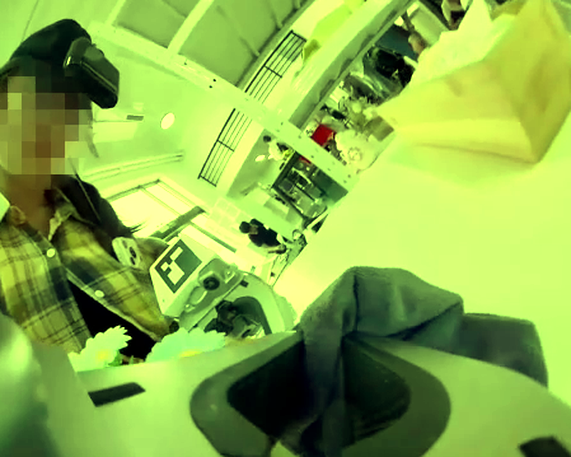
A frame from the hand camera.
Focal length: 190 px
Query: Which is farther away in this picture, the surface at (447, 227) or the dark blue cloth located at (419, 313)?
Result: The surface at (447, 227).
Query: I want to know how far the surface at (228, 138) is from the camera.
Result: Approx. 6.40 meters.
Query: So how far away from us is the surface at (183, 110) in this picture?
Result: Approx. 5.58 meters.
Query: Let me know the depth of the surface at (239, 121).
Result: Approx. 6.15 meters.
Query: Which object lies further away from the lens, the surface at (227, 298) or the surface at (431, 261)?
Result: The surface at (227, 298).
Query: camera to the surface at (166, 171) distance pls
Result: Approx. 6.24 meters.
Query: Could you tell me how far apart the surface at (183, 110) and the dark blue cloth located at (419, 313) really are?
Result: Approx. 7.55 meters.
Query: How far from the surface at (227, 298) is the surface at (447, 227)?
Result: Approx. 0.23 meters.
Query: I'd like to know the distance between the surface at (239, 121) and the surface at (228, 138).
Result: Approx. 0.69 meters.
